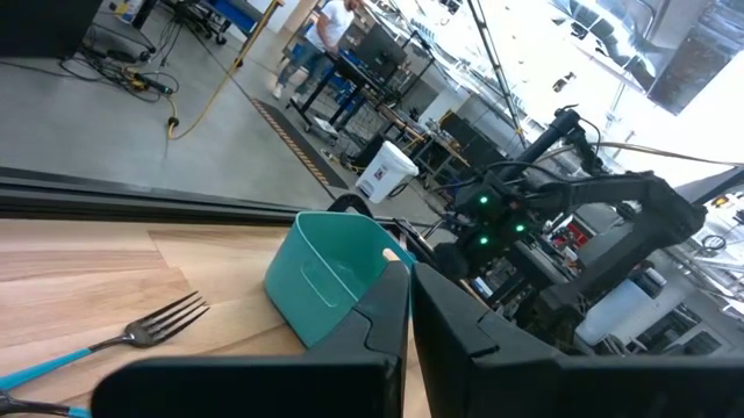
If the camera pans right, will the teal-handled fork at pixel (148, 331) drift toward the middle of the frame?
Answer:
no
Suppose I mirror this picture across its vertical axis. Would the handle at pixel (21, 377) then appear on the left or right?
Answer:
right
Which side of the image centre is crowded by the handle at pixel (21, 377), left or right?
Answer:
left
